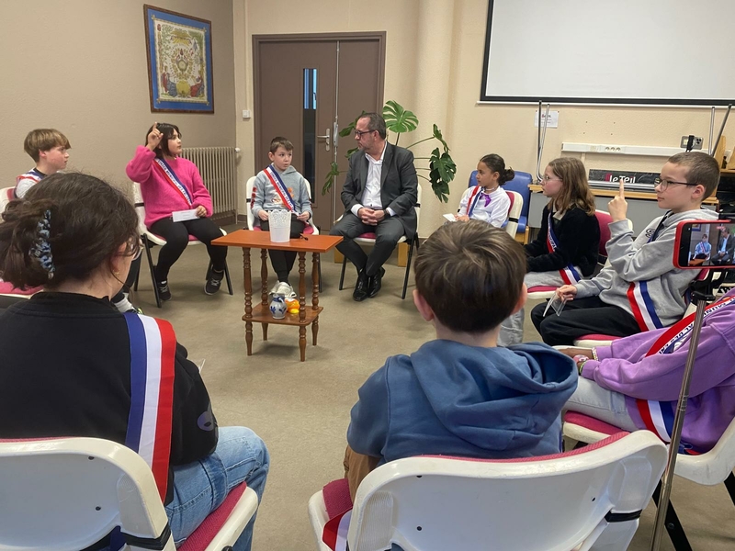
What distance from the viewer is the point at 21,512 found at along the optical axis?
730mm

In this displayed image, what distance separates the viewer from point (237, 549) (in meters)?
1.16

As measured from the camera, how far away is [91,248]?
916 mm

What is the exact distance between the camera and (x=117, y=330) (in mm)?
876

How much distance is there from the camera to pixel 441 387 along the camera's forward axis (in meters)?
0.84

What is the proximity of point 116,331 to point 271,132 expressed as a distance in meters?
5.41

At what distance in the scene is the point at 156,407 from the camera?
884 millimetres

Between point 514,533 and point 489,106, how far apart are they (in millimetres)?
4885

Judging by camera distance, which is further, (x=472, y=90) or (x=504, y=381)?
(x=472, y=90)

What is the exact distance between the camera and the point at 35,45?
3.80 meters

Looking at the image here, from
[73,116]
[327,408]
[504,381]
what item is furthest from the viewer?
[73,116]

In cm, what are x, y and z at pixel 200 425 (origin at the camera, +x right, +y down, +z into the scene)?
(-31, 28, 99)

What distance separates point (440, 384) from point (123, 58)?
4.76m

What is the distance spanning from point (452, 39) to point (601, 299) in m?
3.76

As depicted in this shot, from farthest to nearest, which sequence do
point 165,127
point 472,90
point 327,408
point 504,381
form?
point 472,90
point 165,127
point 327,408
point 504,381

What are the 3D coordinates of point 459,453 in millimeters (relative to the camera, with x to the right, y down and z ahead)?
(147, 283, 848)

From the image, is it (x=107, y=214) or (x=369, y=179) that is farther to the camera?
(x=369, y=179)

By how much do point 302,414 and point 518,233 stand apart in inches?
110

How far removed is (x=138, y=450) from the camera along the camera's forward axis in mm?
875

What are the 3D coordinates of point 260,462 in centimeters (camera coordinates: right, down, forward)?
(-24, 41, 117)

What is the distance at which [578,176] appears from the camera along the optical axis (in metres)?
2.45

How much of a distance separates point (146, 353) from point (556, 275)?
2098 mm
